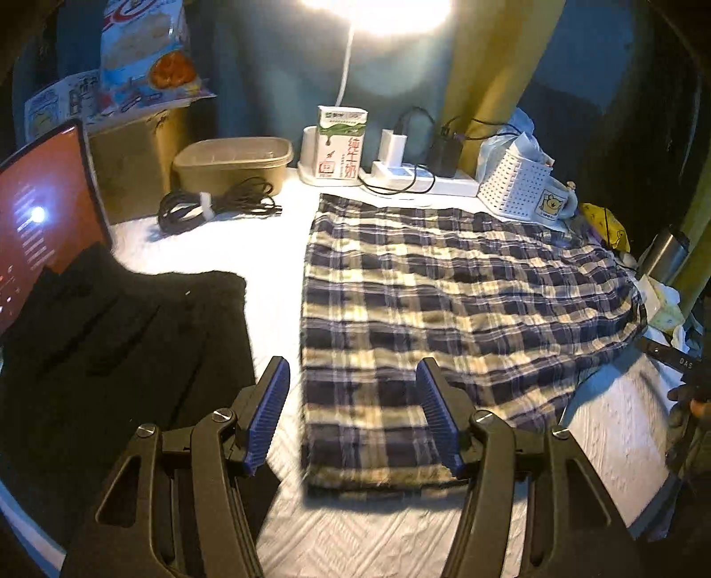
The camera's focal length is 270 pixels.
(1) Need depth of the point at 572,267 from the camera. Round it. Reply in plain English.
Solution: About 0.29 m from the camera.
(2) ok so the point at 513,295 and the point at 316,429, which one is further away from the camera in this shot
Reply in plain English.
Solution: My answer is the point at 513,295.
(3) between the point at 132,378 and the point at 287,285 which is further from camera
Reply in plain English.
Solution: The point at 287,285 is further.
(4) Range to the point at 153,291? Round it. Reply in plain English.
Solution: Maybe 0.18 m.
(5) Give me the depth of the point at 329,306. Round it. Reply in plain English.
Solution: Close to 0.22 m.
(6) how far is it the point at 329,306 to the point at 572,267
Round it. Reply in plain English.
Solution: Looks like 0.33 m.
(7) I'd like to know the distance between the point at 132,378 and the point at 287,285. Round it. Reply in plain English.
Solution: 0.15 m
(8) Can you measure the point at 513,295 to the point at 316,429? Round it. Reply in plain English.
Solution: Close to 0.23 m.
